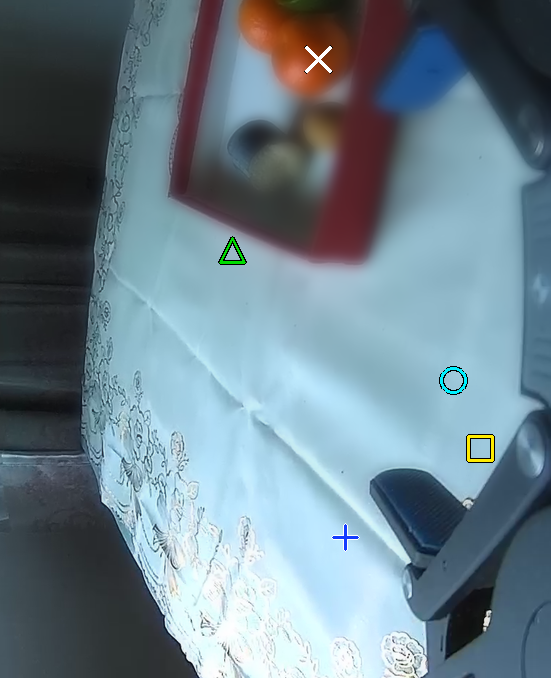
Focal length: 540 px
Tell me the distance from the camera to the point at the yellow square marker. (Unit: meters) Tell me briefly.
It's about 0.203 m away.
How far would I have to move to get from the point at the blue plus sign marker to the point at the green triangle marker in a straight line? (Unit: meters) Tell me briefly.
I'd say 0.203 m.
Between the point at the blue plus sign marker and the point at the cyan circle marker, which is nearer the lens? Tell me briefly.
Looks like the point at the cyan circle marker.
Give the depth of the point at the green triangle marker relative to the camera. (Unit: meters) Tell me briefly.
Looks like 0.369 m.
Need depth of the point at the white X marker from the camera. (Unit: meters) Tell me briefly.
Its depth is about 0.245 m.
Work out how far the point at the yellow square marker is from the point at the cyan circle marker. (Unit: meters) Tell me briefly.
~0.031 m
